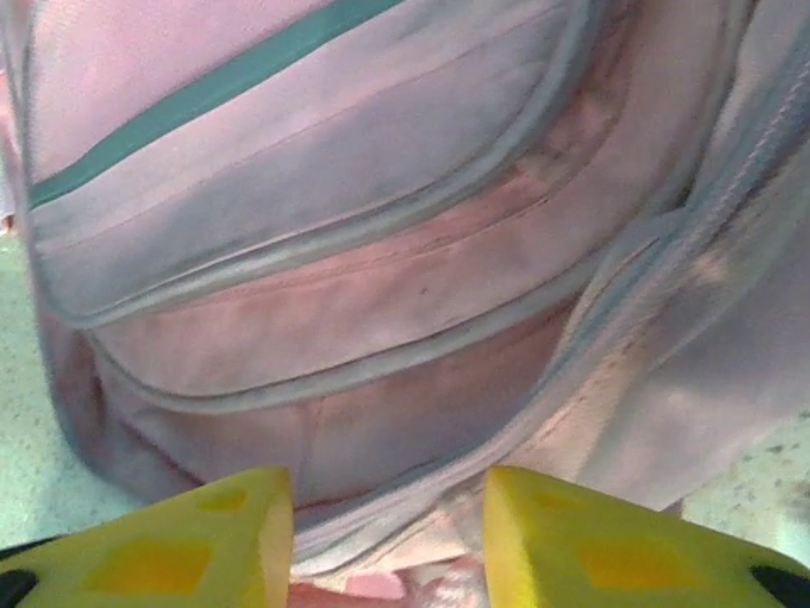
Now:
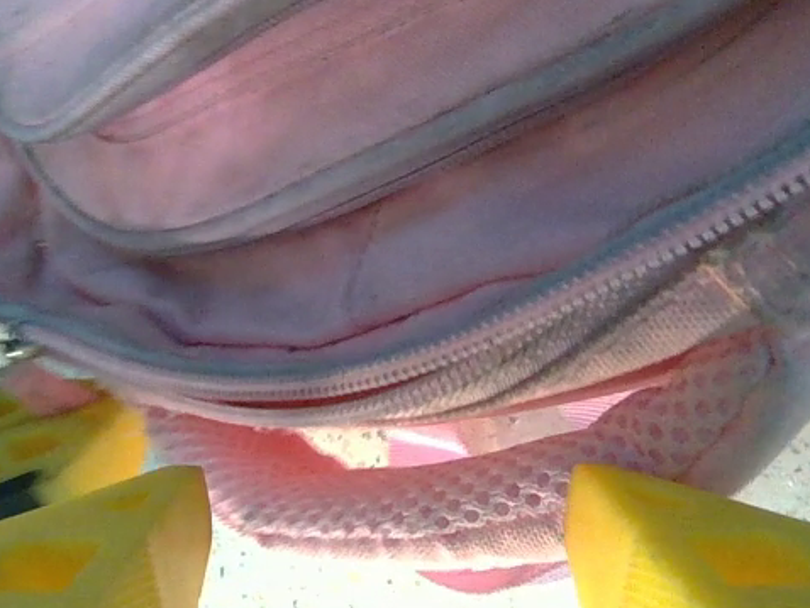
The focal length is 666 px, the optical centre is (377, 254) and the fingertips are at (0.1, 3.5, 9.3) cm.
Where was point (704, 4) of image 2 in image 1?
[499, 322]
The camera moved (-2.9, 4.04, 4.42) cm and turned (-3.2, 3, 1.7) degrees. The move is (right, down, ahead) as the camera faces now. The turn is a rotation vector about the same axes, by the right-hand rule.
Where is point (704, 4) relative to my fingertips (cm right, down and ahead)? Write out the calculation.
Match in image 1: (499, 322)
Lens distortion: small
Corrected for the turn = (499, 322) rotated by (3.2, -3, -1.7) degrees = (464, 281)
Shift in y = 281 - 4 = 277 px
Pixels from centre = 281 - 254 = 27 px
Depth = (focal length × move down - pixels from centre × move ahead) / shift = (666 × 4.04 - 27 × 4.42) / 277 = (2690.64 - 119.34) / 277 = 2571.3 / 277 = 9.3 cm
Right of the camera = (x - centre x) × depth / focal length = (704 - 377) × 9.3 / 666 = 4.6 cm
Down from the camera = (y - centre y) × depth / focal length = (4 - 254) × 9.3 / 666 = -3.5 cm
From the fingertips = (right, down, depth) - fingertips = (4.6, -3.5, 9.3) - (0.1, 3.5, 9.3) = (4.5, -7.0, 0.0) cm
If I closed now, would that point be between the fingertips? no
